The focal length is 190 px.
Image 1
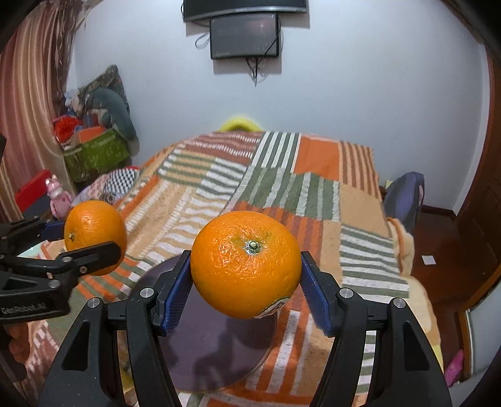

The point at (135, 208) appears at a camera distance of thirty-four centimetres.
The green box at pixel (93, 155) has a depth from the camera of one hundred three centimetres.
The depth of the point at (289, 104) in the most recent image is one hundred two centimetres.
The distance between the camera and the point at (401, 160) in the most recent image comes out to one hundred one centimetres.
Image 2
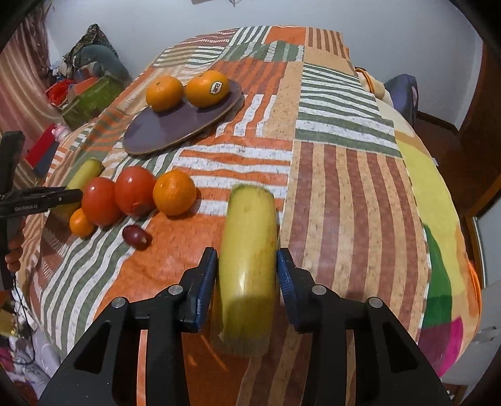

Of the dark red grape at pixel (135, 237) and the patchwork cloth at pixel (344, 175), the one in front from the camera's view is the dark red grape.
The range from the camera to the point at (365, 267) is eleven centimetres.
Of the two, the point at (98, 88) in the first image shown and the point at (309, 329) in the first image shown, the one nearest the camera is the point at (309, 329) in the first image shown.
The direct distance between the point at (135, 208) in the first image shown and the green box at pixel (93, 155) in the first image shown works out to one hundred sixteen centimetres.
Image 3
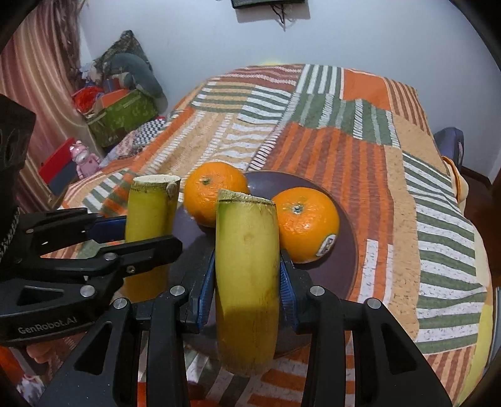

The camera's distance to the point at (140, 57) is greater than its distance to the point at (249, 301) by eighty-six centimetres.
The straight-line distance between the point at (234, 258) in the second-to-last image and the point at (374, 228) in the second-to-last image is ten centimetres.
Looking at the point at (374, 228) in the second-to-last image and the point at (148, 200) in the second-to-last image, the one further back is the point at (148, 200) in the second-to-last image.
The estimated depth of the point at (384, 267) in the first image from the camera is twenty-five centimetres.
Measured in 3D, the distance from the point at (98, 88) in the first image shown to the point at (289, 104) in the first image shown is one hundred forty-two centimetres.
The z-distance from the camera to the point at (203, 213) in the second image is fifteen centimetres.
